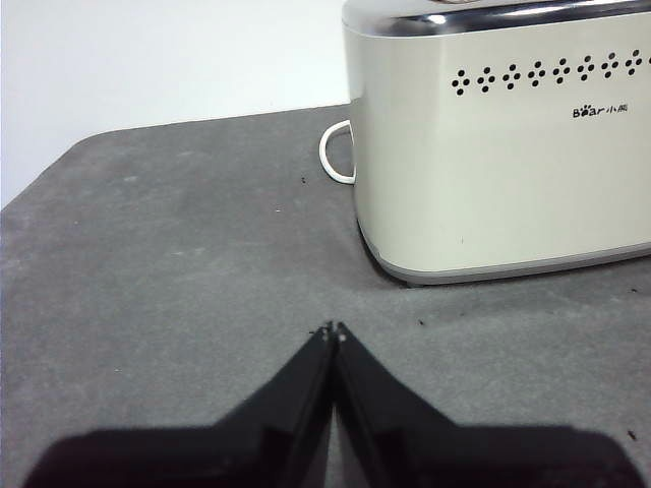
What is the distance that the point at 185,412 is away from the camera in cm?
26.4

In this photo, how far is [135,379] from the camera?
289 millimetres

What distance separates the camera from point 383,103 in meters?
0.261

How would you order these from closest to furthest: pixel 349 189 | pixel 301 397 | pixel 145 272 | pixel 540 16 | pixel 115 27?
pixel 301 397 → pixel 540 16 → pixel 145 272 → pixel 349 189 → pixel 115 27

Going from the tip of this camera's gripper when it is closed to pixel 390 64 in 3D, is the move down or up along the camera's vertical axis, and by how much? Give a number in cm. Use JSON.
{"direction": "up", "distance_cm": 12.2}

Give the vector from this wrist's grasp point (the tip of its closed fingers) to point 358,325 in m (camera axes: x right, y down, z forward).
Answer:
(0.017, 0.027, 0.175)

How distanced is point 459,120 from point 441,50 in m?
0.038

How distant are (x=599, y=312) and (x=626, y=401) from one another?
6.9 cm

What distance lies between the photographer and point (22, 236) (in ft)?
1.524

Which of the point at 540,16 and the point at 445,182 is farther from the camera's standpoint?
the point at 445,182

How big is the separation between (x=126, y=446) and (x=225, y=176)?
1.664 feet

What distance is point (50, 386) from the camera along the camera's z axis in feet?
0.955

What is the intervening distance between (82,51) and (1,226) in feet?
1.070

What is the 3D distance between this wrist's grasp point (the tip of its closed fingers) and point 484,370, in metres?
0.165

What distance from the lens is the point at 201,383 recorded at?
0.280 m

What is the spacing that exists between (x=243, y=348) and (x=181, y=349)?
0.042 metres

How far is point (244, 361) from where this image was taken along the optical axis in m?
0.292

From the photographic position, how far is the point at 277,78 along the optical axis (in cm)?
73.0

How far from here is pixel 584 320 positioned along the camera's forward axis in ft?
0.952

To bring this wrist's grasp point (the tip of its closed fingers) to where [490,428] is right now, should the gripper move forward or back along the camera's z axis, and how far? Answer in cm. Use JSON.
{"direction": "back", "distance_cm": 7.5}

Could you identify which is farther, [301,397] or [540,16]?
[540,16]

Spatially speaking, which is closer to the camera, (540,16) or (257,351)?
(540,16)

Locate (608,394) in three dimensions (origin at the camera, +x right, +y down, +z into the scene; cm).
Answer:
(14.5, 7.9, 24.4)

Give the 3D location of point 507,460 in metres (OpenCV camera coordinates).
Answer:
(0.020, 0.024, 0.053)

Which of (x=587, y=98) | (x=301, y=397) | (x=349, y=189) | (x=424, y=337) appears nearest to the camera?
(x=301, y=397)

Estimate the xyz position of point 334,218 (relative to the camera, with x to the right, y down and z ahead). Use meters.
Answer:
(0.001, -0.025, 0.433)

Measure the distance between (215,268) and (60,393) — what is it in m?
0.139
